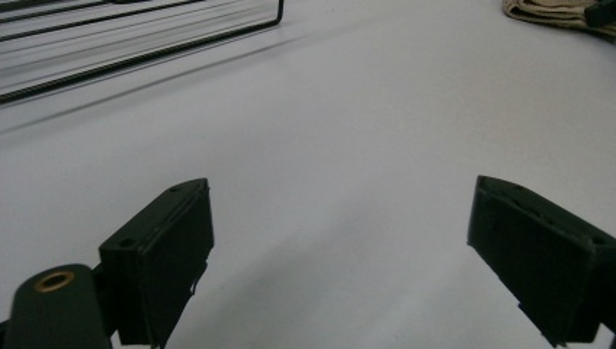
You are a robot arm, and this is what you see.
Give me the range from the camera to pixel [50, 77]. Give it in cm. The depth is 19.4 centimeters.
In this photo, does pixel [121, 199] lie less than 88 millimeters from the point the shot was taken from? No.
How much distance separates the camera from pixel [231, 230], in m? I'd say 0.145 meters.
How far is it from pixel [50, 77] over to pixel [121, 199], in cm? roughly 11.1 centimeters
